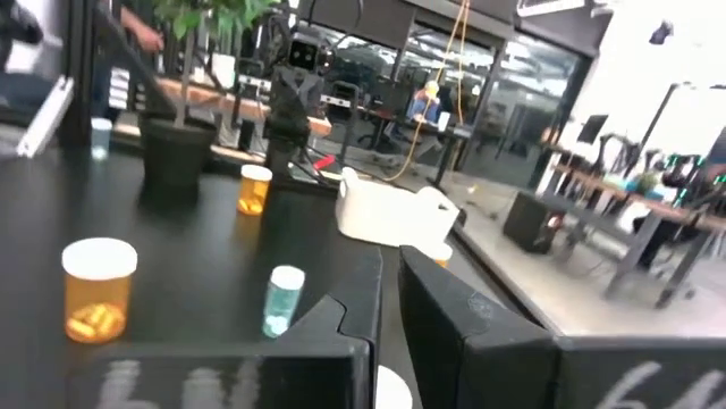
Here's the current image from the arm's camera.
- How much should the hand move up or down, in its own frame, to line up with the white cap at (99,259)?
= Down by 7.8 centimeters
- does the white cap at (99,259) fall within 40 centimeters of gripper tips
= Yep
